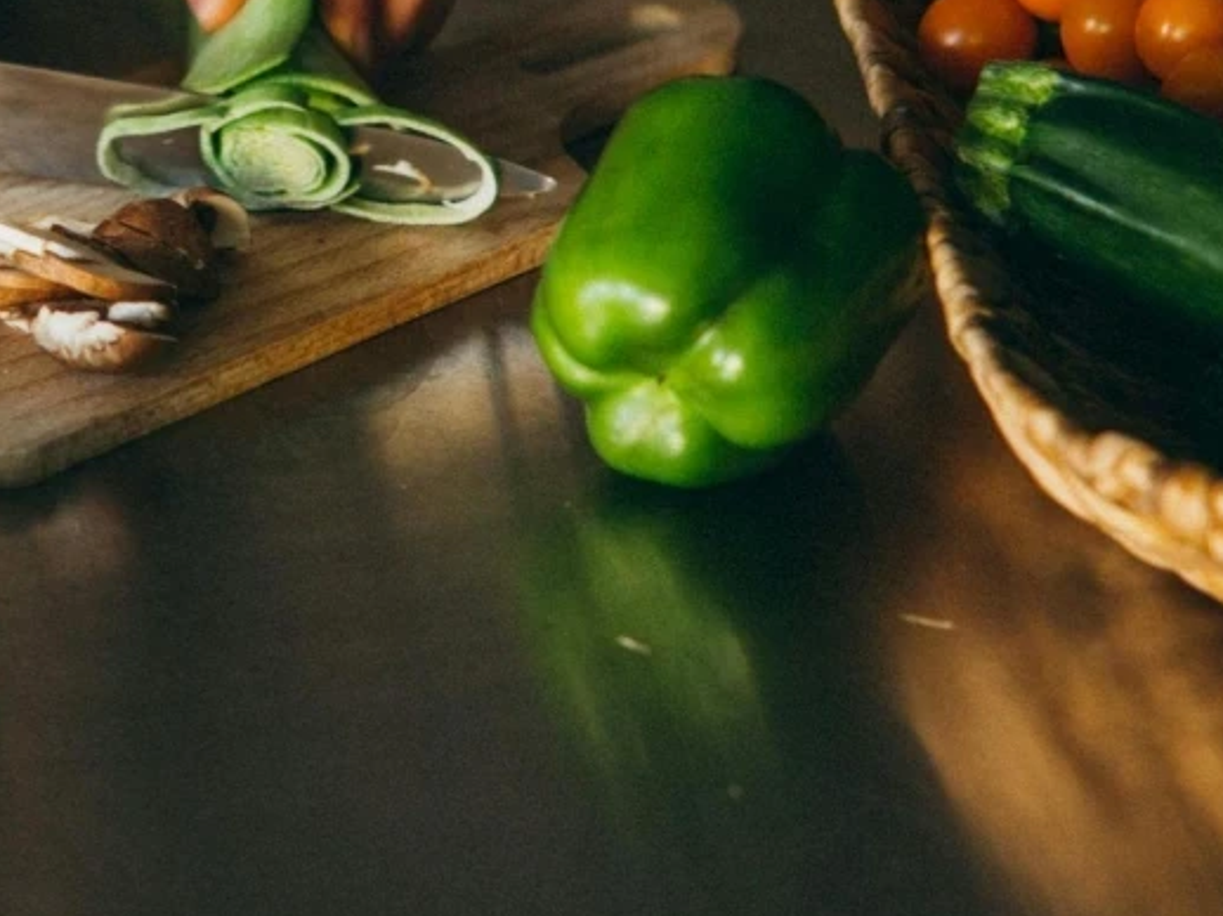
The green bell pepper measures 0.078 meters across.
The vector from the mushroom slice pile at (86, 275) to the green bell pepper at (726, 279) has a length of 0.159 meters.
